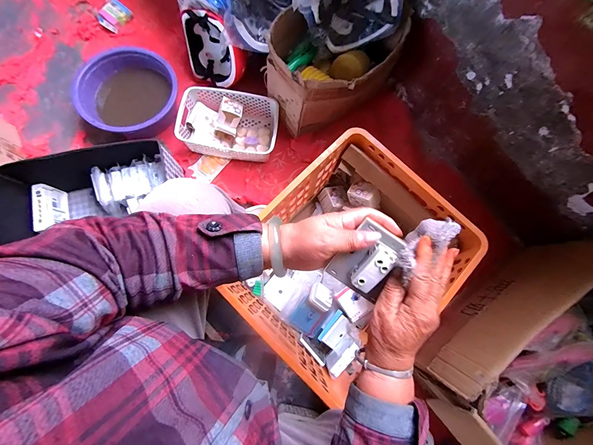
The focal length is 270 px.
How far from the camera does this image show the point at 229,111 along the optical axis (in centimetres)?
83.2

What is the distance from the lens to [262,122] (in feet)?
3.047

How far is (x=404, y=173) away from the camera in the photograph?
0.604 metres

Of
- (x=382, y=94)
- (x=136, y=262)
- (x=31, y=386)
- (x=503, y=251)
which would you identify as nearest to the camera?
(x=31, y=386)

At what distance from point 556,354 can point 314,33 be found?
94.0cm

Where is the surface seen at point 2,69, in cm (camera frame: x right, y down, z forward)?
(-99.3, -51.7, 90.3)

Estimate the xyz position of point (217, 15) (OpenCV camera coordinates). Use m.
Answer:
(-0.216, -0.567, 0.733)

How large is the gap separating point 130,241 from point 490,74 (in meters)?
0.842

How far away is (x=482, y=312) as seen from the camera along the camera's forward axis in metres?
0.653

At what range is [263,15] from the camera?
2.489 ft

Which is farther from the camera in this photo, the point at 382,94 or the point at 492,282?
the point at 382,94

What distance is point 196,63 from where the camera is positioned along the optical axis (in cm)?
93.1

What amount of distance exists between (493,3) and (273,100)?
22.11 inches

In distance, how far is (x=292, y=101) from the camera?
0.752m

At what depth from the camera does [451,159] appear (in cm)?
90.9

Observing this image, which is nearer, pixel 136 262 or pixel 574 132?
pixel 136 262

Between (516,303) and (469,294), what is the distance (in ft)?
0.554

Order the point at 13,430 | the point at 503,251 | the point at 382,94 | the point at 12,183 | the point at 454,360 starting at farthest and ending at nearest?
the point at 382,94 > the point at 503,251 > the point at 12,183 > the point at 454,360 > the point at 13,430

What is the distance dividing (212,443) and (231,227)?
193 millimetres

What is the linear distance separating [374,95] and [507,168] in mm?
491

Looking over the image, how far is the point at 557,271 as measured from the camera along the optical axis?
2.050ft

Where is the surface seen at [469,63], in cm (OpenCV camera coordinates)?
(43.7, -40.2, 67.5)

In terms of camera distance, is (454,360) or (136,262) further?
(454,360)
